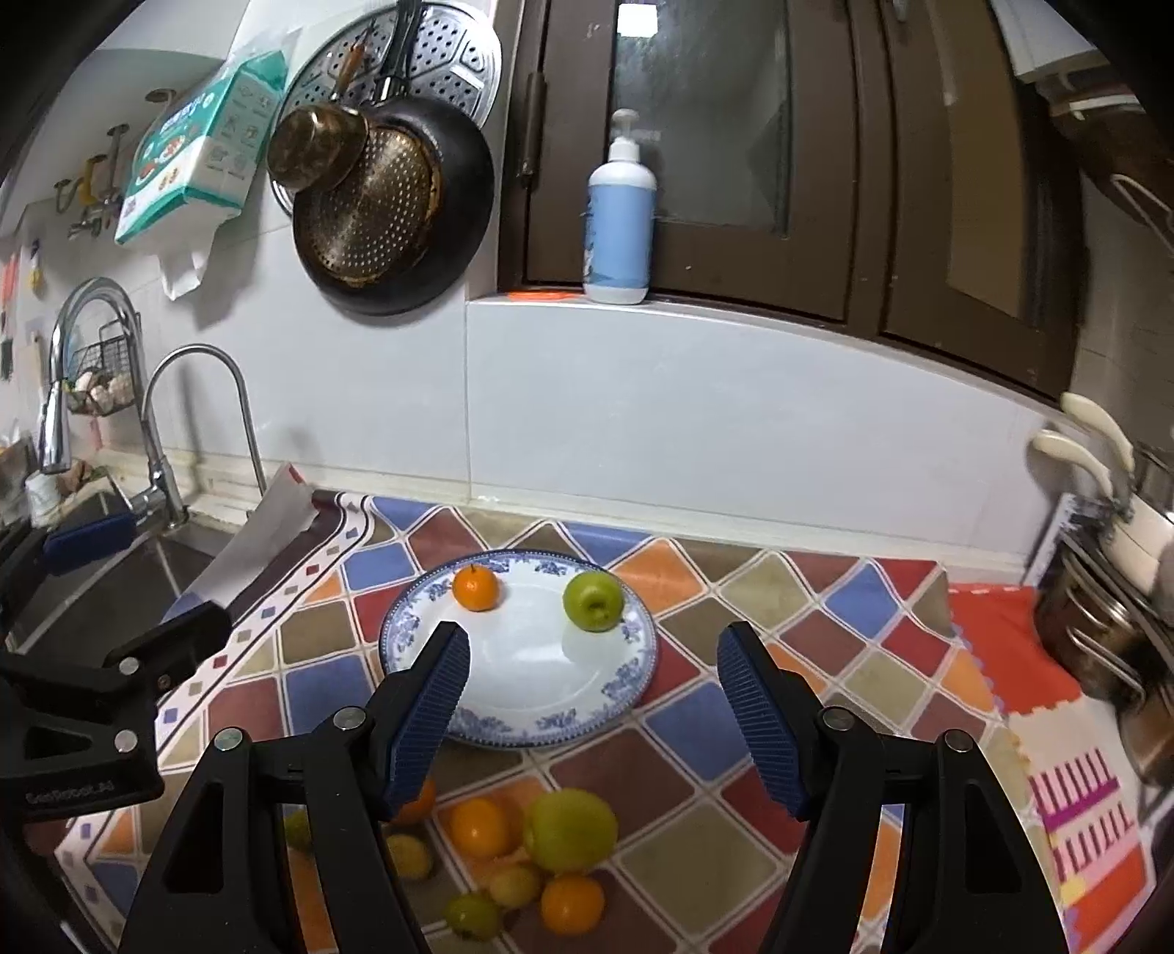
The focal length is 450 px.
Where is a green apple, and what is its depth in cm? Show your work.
Pixel: (593, 599)
Opposite edges: (562, 602), (625, 602)
Apparent size = 625 - 562 = 63 px
Real size: about 5.0 cm
Depth = focal length * real size / apparent size = 450 * 5.0 / 63 = 35.7 cm
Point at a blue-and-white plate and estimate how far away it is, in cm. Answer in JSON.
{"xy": [630, 674], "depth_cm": 31.1}
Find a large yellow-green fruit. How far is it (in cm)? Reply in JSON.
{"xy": [571, 829], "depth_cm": 17.6}
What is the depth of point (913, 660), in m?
0.329
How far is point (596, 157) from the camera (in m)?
0.351
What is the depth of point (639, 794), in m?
0.235
